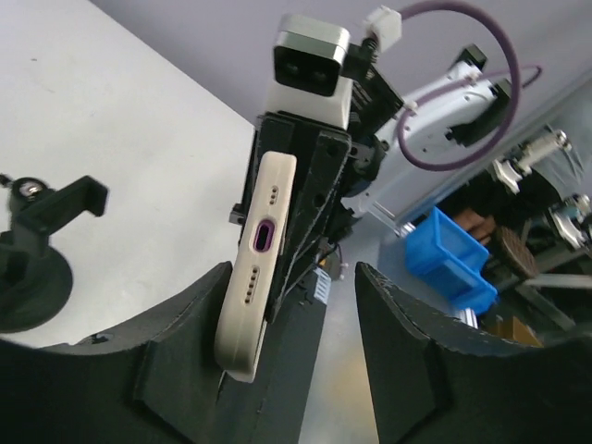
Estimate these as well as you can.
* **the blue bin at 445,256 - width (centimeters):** 25.8
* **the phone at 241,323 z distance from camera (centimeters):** 9.9
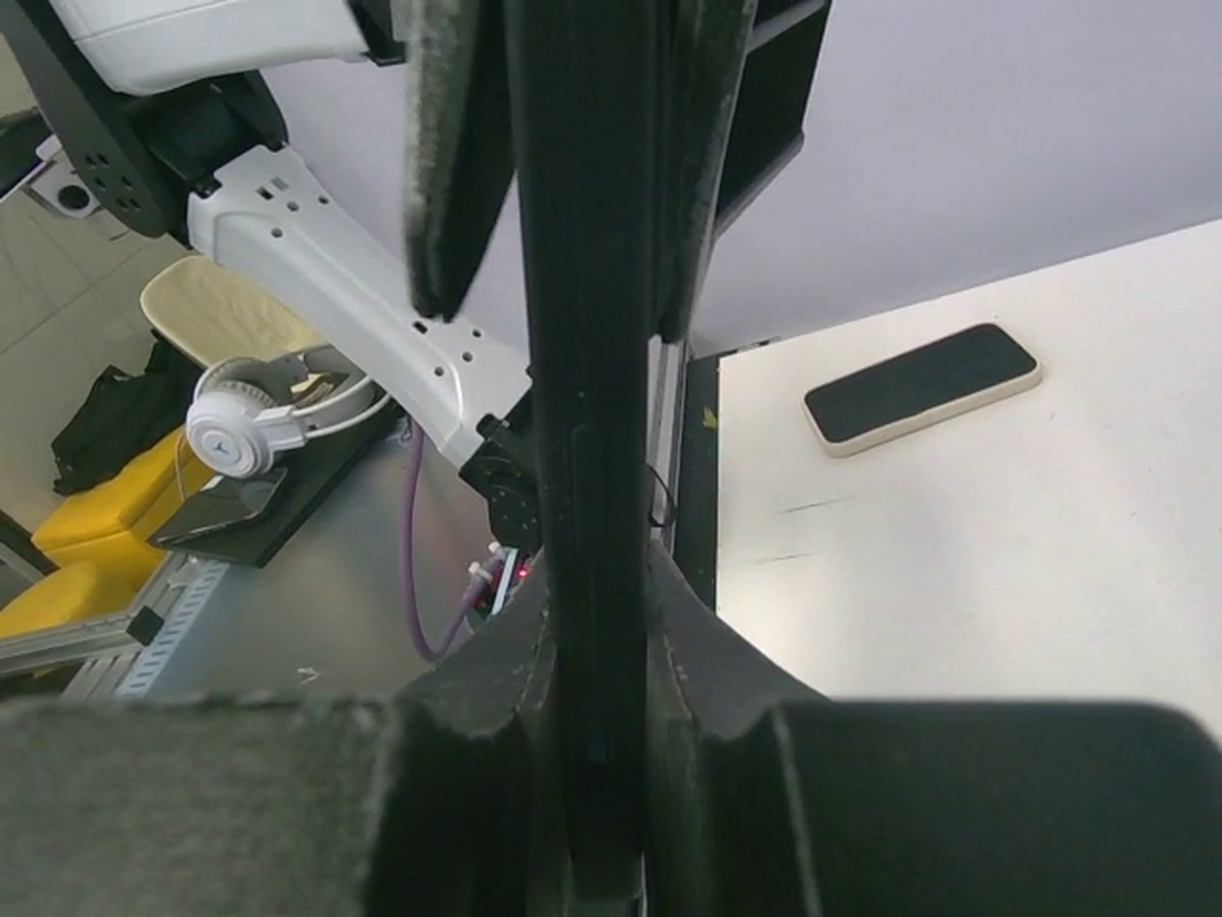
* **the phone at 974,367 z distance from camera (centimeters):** 50.5
